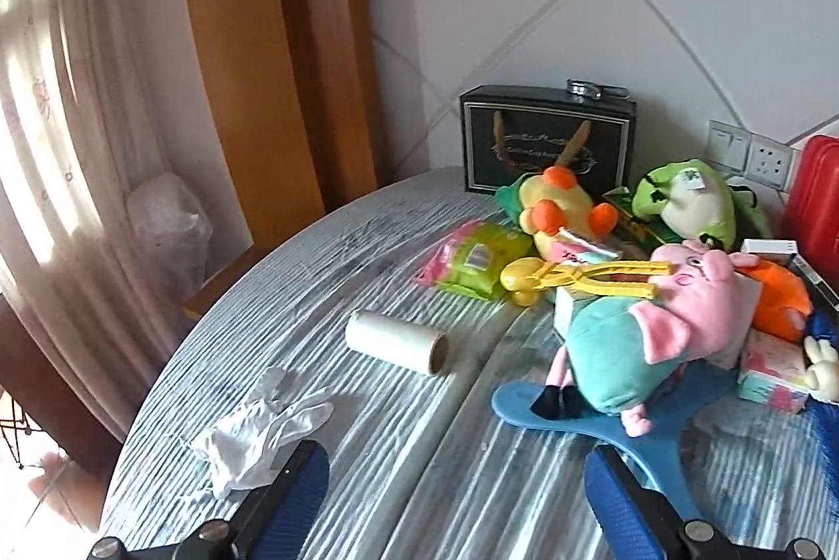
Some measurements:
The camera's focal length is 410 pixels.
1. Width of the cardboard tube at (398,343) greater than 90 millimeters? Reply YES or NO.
NO
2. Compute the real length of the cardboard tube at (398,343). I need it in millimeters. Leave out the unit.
107
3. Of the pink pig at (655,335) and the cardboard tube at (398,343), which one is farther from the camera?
cardboard tube
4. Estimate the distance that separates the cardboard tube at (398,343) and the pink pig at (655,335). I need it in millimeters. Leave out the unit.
232
